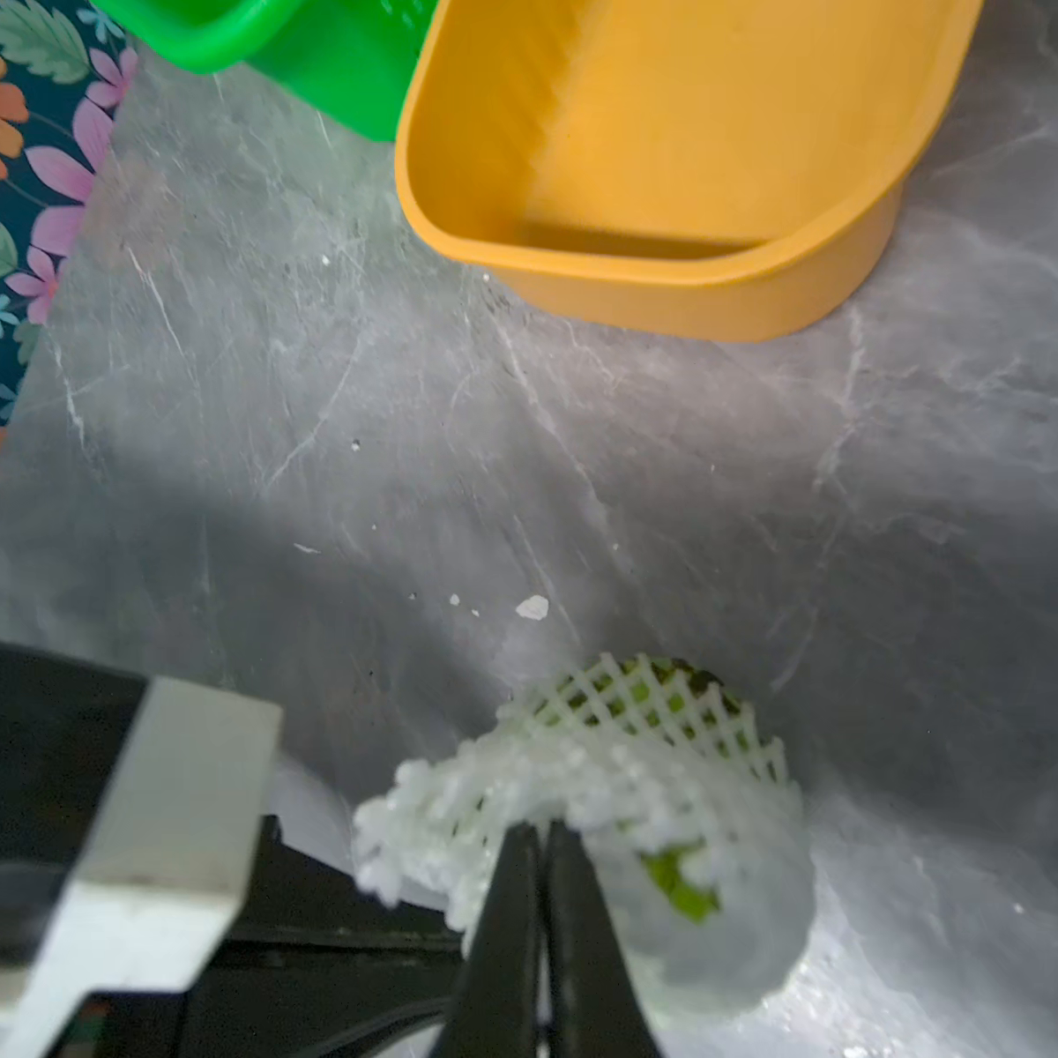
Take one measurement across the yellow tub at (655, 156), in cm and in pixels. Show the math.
True size ≈ 14.9 cm
Opposite edges: (396, 170), (909, 170)
Size in the image = 909 − 396 = 513 px
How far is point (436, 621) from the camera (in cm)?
24.2
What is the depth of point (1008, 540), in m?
0.161
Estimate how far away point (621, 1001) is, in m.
0.061
